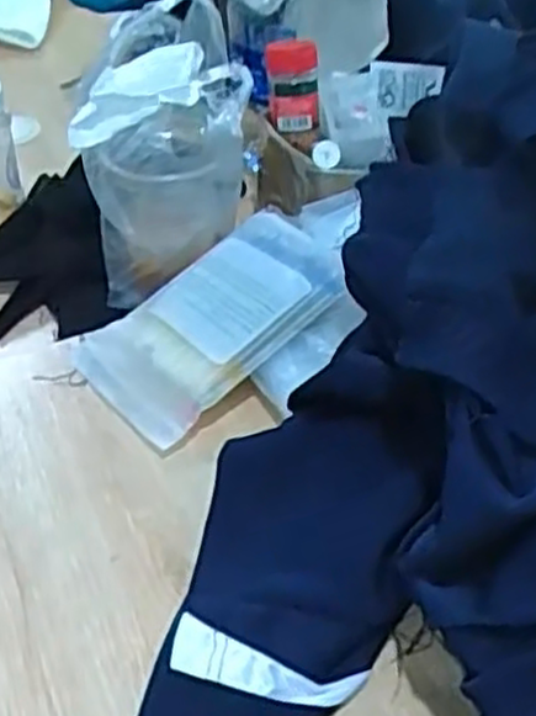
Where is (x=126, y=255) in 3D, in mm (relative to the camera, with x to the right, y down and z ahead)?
(-107, -77, 683)

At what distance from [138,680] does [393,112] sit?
1.091 feet

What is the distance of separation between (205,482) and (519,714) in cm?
21.8

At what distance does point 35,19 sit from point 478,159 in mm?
864

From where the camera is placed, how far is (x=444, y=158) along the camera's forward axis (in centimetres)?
48.4

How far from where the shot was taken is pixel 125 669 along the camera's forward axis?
44.4cm

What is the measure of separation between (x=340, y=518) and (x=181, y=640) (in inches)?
3.76

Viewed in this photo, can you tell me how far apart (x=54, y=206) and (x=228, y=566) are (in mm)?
409

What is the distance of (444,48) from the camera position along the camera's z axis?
52.0 centimetres

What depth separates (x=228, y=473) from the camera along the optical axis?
491 millimetres

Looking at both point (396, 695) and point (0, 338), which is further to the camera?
point (0, 338)

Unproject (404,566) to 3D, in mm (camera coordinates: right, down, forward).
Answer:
(63, 96, 434)

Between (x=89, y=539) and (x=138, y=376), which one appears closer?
(x=89, y=539)

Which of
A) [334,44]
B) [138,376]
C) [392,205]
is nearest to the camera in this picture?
[392,205]

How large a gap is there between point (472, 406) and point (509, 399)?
0.062ft

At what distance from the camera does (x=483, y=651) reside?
0.39 meters

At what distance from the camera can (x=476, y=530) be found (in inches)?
15.71

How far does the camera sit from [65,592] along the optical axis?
0.48m

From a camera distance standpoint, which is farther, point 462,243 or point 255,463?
point 255,463

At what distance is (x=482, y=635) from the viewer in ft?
1.28

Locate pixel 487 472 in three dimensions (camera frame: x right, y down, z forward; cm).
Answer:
(9.3, 4.8, 39.6)

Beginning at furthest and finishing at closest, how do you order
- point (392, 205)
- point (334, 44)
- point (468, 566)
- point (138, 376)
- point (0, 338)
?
point (334, 44)
point (0, 338)
point (138, 376)
point (392, 205)
point (468, 566)

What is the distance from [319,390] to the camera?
1.561ft
